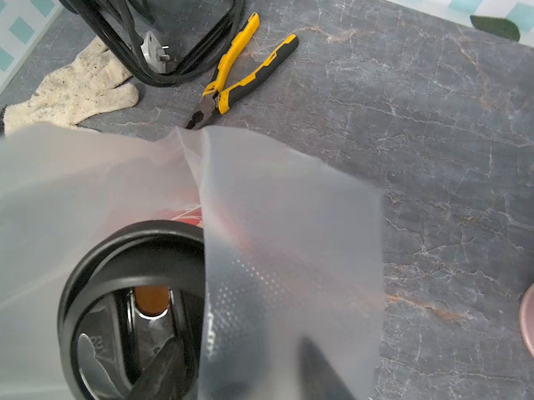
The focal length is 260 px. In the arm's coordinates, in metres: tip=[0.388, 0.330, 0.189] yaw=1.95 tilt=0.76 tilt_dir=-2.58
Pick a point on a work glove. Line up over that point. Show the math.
Work glove: at (75, 94)
Where the gripper would land: (270, 317)
Error right in the image ≈ -0.270 m
Error up in the image ≈ 0.271 m
Image right, in the arm's axes = (cos(yaw), sin(yaw)) = (cos(1.95), sin(1.95)) = (-0.370, 0.929)
Image up, in the arm's axes = (-sin(yaw), cos(yaw)) = (-0.929, -0.370)
Move = error right * image right + error up * image up = -0.270 * (-0.370, 0.929) + 0.271 * (-0.929, -0.370) = (-0.152, -0.351) m
Target = tip + move = (0.388, 0.330) + (-0.152, -0.351) = (0.236, -0.021) m
Length of the move = sqrt((-0.152)^2 + (-0.351)^2) = 0.382 m
Lined up before moving (within 0.02 m)? 0.382 >= 0.02, so no
